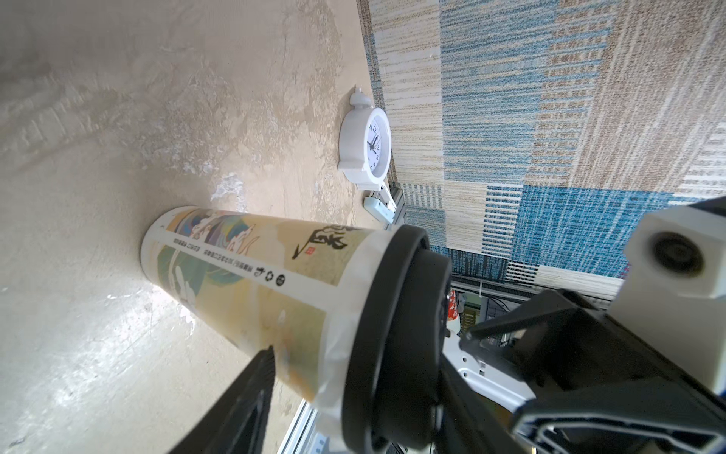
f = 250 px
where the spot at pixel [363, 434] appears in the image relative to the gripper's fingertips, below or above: below
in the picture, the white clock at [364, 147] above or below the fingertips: above
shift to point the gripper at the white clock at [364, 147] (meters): right 0.02 / up 0.01
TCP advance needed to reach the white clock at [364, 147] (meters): 0.29
